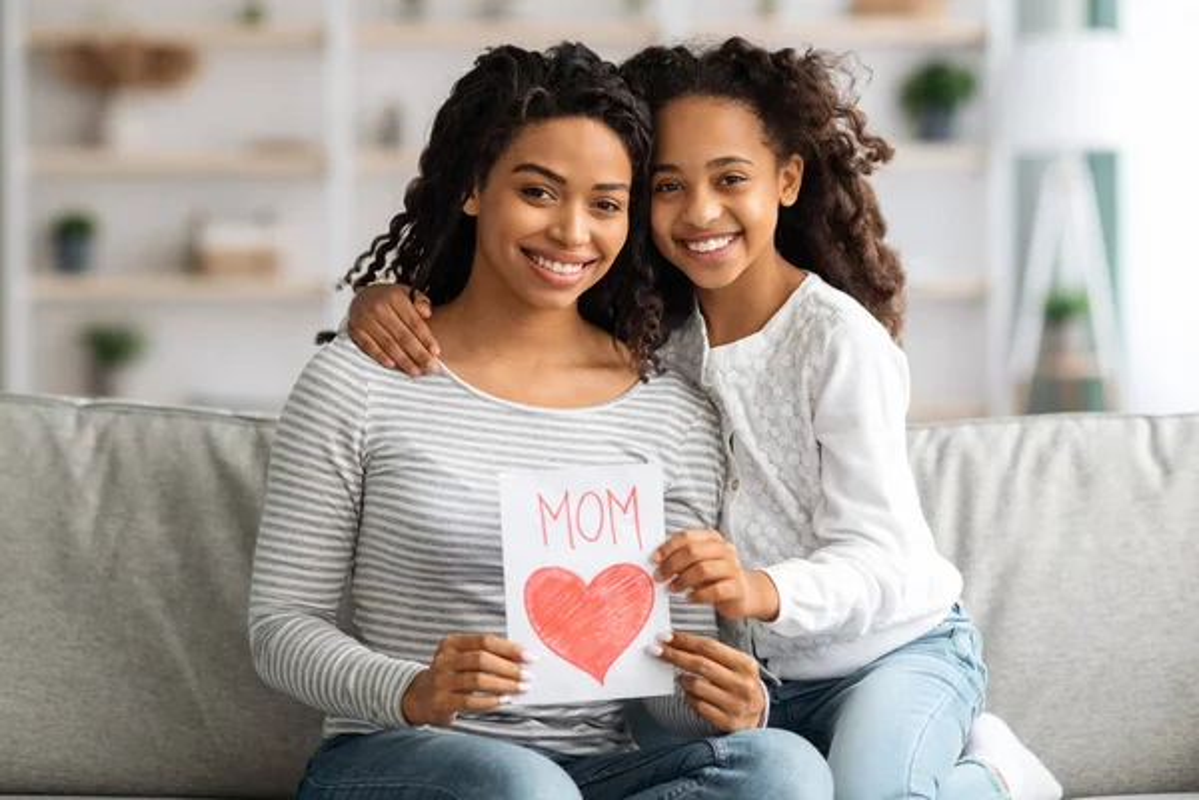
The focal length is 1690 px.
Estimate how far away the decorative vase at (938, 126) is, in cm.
591.8
